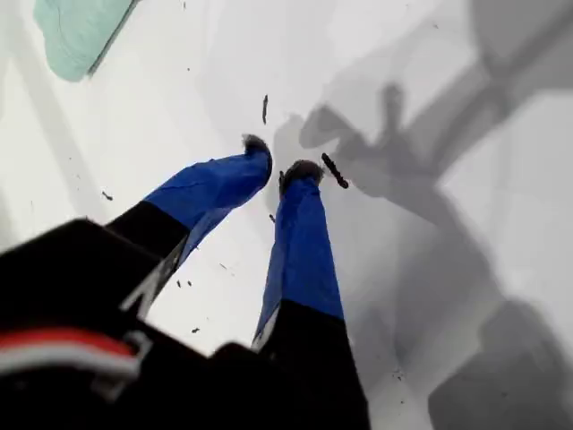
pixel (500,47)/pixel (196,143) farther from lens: Pixel (196,143).
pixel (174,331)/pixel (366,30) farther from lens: Pixel (174,331).
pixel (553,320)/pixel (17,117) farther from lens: Pixel (17,117).
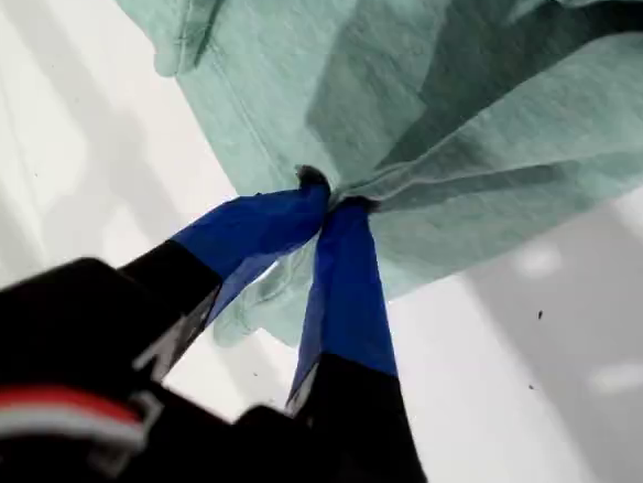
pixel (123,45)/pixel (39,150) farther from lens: Pixel (39,150).
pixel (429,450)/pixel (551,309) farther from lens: Pixel (429,450).
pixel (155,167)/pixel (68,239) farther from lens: Pixel (68,239).
